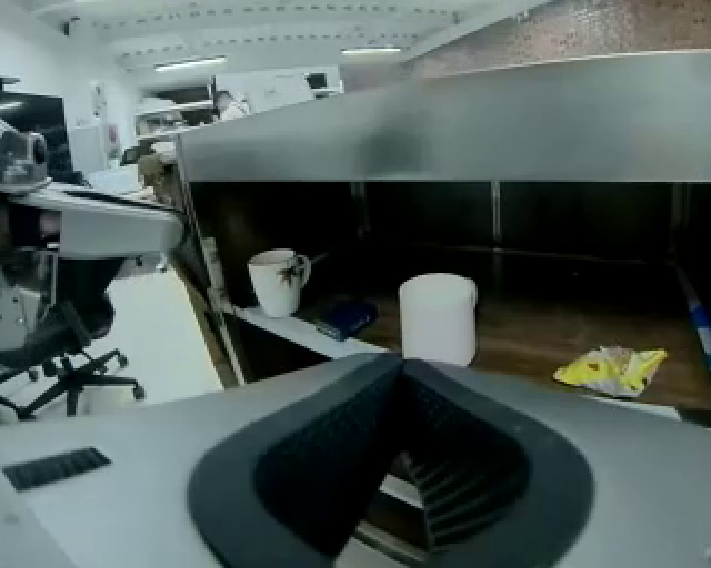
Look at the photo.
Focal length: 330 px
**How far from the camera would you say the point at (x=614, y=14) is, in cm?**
199.0

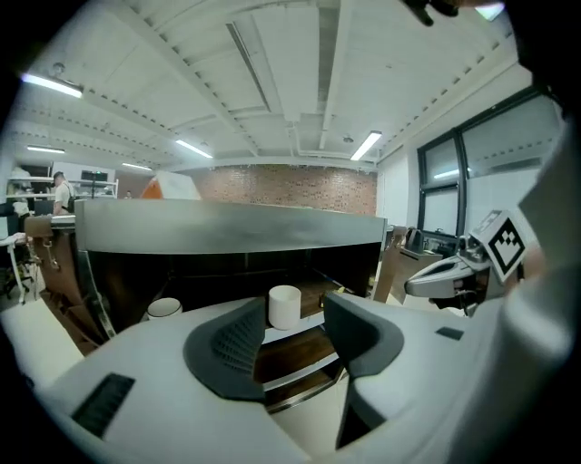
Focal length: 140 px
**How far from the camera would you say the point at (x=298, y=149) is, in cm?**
299.6

